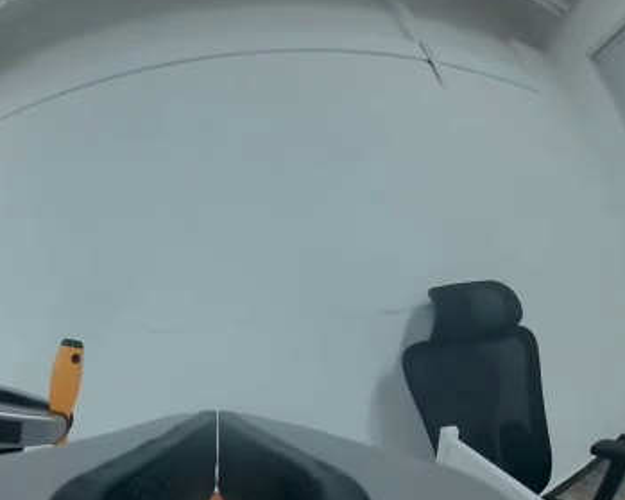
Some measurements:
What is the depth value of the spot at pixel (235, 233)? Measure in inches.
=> 32.0
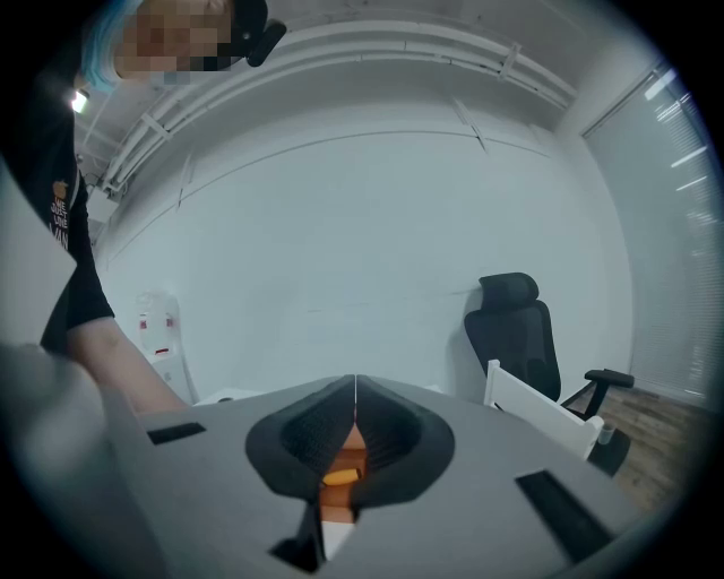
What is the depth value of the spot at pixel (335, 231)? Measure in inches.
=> 33.5
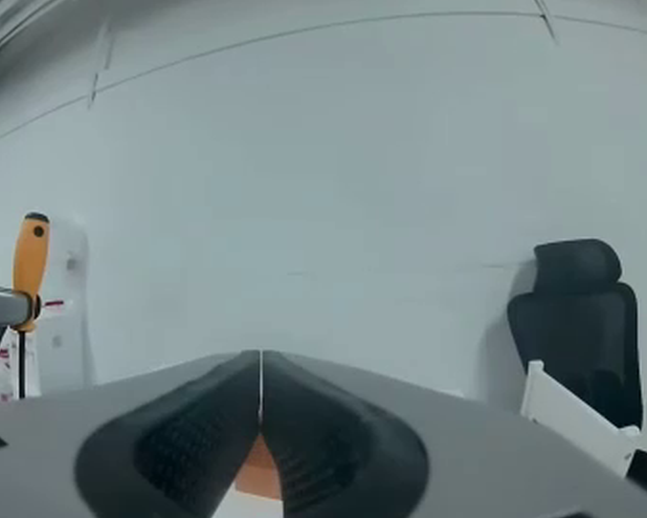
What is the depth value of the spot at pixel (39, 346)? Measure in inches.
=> 35.4
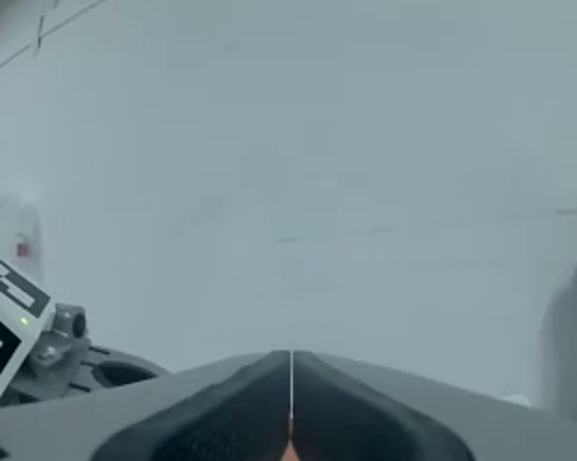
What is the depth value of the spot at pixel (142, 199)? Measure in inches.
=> 39.6
